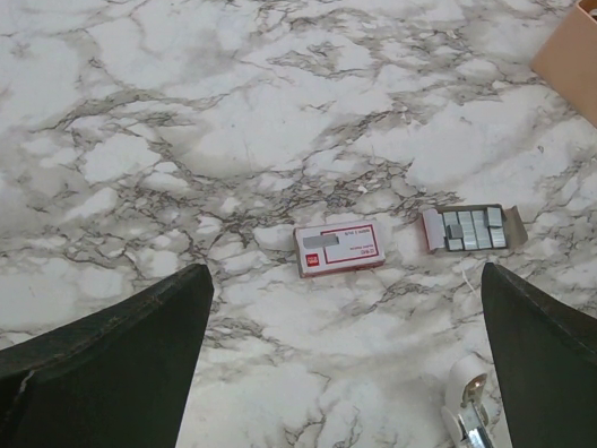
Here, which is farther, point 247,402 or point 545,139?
point 545,139

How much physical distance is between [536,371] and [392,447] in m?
0.292

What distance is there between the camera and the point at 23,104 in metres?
0.431

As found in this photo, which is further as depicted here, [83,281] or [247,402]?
[83,281]

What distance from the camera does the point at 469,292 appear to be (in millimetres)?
397

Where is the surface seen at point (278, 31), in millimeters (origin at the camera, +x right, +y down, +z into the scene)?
(-18, -185, 472)

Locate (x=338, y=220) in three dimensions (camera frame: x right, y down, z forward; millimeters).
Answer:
(35, -3, 411)

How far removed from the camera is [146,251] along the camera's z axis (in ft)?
1.298

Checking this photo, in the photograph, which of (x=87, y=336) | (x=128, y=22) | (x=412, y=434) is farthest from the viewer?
(x=128, y=22)

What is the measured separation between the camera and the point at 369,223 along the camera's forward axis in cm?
39.5

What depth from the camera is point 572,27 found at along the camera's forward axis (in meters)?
0.410

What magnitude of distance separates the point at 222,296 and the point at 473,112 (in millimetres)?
287

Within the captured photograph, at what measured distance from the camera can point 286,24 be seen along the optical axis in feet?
1.559

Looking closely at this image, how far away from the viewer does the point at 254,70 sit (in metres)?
0.455

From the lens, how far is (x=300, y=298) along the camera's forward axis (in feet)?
1.276

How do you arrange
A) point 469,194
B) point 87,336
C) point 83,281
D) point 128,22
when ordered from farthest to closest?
point 128,22
point 469,194
point 83,281
point 87,336

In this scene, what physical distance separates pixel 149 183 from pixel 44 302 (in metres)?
0.114

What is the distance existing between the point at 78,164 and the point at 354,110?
0.235m

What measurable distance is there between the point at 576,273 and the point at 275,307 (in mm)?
265

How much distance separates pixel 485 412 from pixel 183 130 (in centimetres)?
33.2

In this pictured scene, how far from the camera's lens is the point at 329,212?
0.414 m

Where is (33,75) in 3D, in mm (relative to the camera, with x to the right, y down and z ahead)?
(-220, -125, 441)

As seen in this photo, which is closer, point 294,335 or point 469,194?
point 294,335
